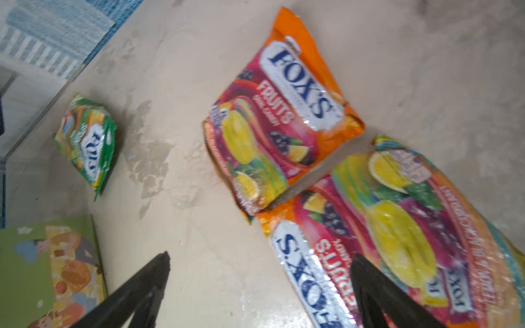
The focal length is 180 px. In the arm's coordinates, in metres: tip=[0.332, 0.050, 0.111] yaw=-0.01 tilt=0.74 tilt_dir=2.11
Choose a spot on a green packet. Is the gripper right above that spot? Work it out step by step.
Green packet: pixel (84, 137)
Spot straight below the gripper: (292, 237)
Error right in the picture: about -0.332 m
Error up in the picture: about 0.119 m
Picture right, in the arm's axes = (cos(yaw), sin(yaw)) = (cos(-0.01), sin(-0.01)) = (1.000, -0.010)
Picture up, in the arm's axes = (-sin(yaw), cos(yaw)) = (0.010, 1.000)
Move = error right * picture right + error up * picture up = -0.332 * (1.000, -0.010) + 0.119 * (0.010, 1.000) = (-0.331, 0.122) m
Goal = tip + move = (0.332, 0.050) + (-0.331, 0.122) = (0.001, 0.172) m
Length of the move = sqrt((-0.331)^2 + 0.122^2) = 0.353 m
Lined up (within 0.02 m)? 0.353 >= 0.02, so no
